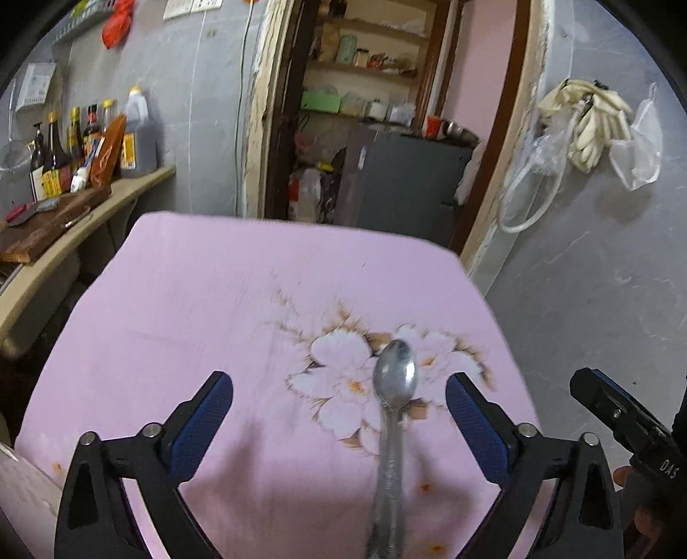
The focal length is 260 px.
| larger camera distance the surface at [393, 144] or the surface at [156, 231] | surface at [393, 144] |
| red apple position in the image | no red apple in this image |
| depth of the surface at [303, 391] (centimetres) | 18.6 |
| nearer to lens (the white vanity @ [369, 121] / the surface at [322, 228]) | can't see any white vanity |
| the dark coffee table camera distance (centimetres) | can't see any dark coffee table |
